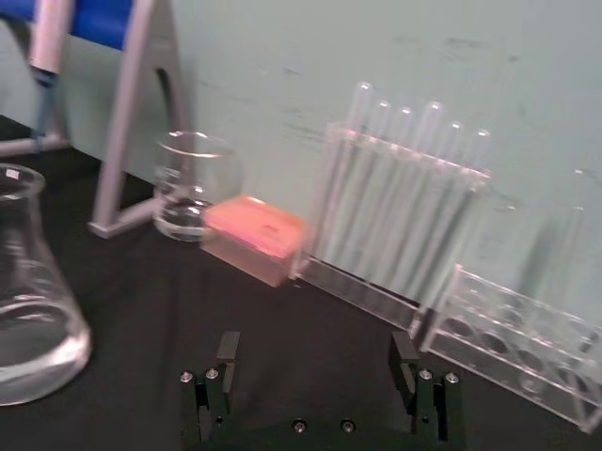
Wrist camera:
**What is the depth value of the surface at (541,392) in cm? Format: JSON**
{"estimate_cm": 34.7}

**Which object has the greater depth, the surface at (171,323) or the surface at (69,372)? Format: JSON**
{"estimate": "surface at (171,323)"}

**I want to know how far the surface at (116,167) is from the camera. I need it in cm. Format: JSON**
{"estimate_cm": 41.4}

